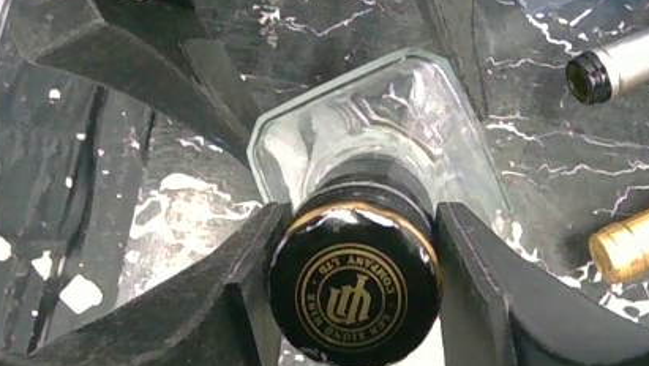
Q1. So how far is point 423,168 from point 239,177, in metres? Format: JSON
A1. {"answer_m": 0.226}

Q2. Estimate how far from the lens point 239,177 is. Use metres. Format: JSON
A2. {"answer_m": 0.393}

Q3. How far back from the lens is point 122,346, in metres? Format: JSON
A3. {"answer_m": 0.074}

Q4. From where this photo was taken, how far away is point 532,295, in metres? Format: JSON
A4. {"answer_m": 0.090}

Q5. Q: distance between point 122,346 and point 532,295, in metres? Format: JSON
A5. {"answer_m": 0.051}

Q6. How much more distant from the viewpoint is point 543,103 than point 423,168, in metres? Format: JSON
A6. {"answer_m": 0.217}

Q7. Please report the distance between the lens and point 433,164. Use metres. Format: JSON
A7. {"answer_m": 0.184}

